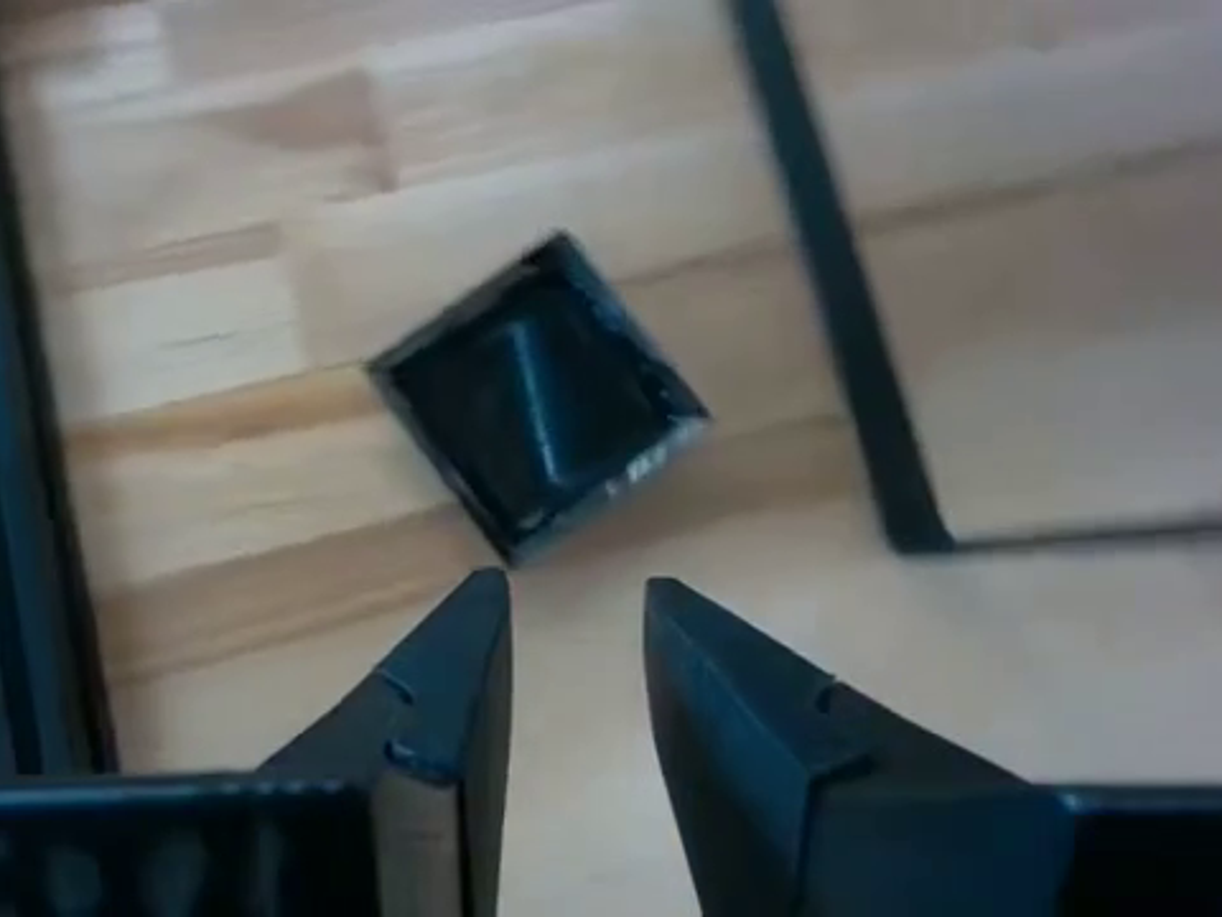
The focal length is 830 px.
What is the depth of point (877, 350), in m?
0.220
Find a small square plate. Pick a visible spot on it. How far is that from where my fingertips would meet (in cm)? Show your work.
Where the fingertips would meet: pixel (587, 610), depth ≈ 11.0 cm
Small square plate: pixel (543, 393), depth ≈ 21.3 cm
Forward = object depth - fingertip depth = 21.3 - 11.0 = 10.3 cm
Right of the fingertips ≈ -0.2 cm
Down from the fingertips ≈ -3.8 cm
Straight-line distance = sqrt(forward^2 + right^2 + down^2) = sqrt(10.3^2 + (-0.2)^2 + (-3.8)^2) = 11.0 cm
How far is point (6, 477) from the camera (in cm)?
19.8
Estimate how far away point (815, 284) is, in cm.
22.2
